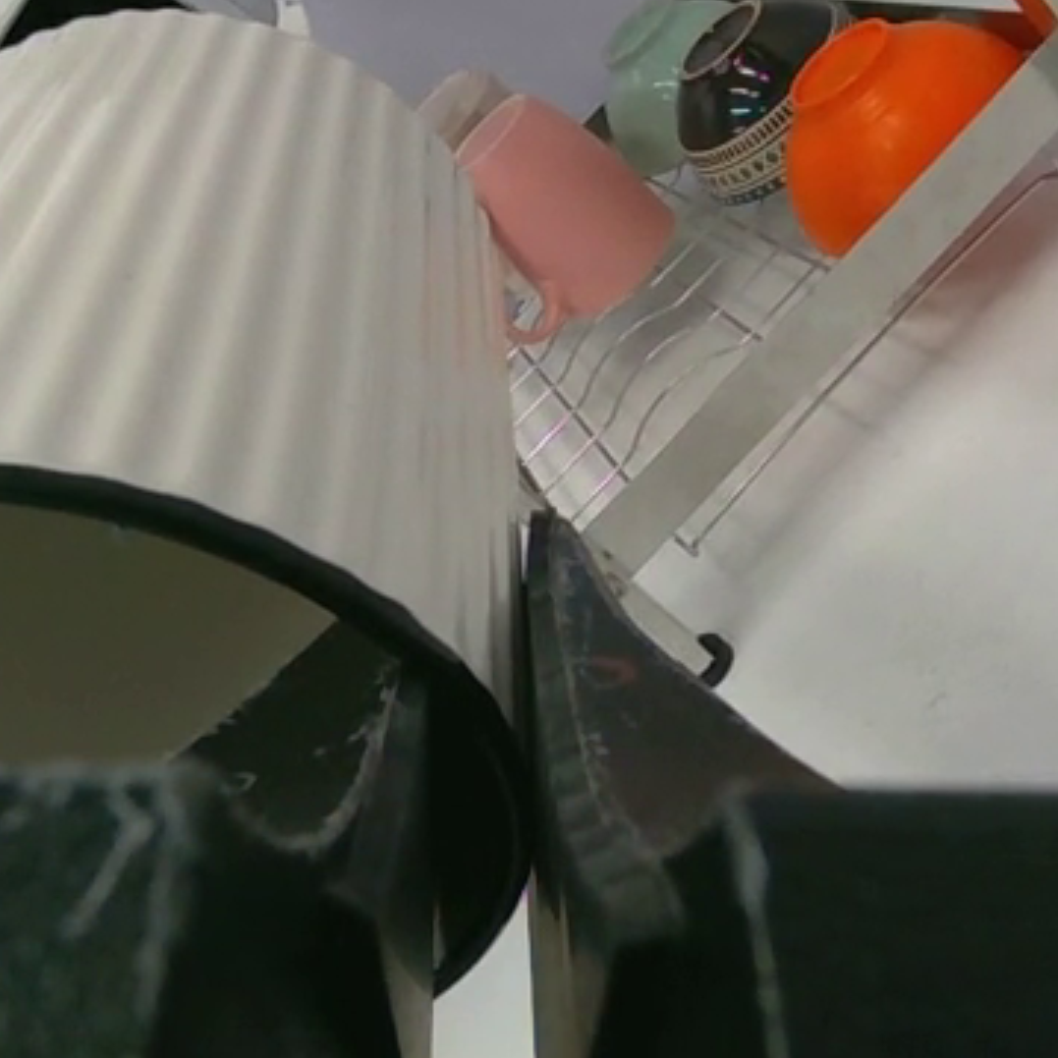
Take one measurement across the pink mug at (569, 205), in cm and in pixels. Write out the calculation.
True size ≈ 11.2 cm
Edges: (538, 102), (602, 311)
Size in pixels = √((602 - 538)² + (311 - 102)²) = 219 px
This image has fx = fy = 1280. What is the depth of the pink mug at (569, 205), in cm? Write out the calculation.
Depth = focal length · true size / size in pixels = 1280 · 11.2 / 219 = 65.5 cm
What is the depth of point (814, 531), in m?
0.508
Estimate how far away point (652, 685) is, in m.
0.093
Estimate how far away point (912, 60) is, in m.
0.492
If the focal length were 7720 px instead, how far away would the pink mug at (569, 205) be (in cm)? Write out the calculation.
Depth = focal length · true size / size in pixels = 7720 · 11.2 / 219 = 394.8 cm
